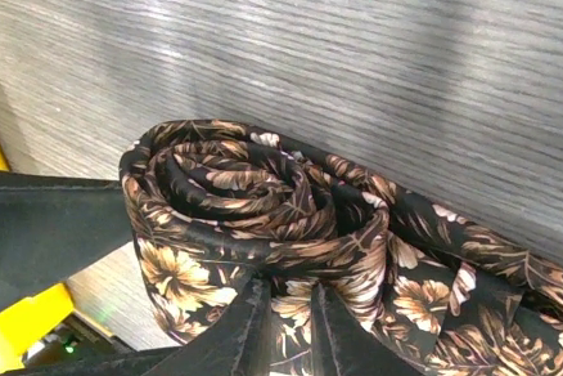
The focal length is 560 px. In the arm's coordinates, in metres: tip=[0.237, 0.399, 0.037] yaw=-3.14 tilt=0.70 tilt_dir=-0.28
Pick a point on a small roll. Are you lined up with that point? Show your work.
Small roll: at (256, 201)
Where the gripper would land if lowered vertically: (288, 293)
Error right in the picture ≈ -0.010 m
Error up in the picture ≈ 0.026 m
Picture right, in the arm's axes = (cos(yaw), sin(yaw)) = (cos(-3.14), sin(-3.14)) = (-1.000, -0.002)
Picture up, in the arm's axes = (-sin(yaw), cos(yaw)) = (0.002, -1.000)
Move = error right · picture right + error up · picture up = -0.010 · (-1.000, -0.002) + 0.026 · (0.002, -1.000) = (0.010, -0.026) m
Target = tip + move = (0.237, 0.399) + (0.010, -0.026) = (0.247, 0.373) m
Length of the move = √(0.010² + (-0.026)²) = 0.028 m
Lined up (within 0.02 m)? 0.028 ≥ 0.02, so no
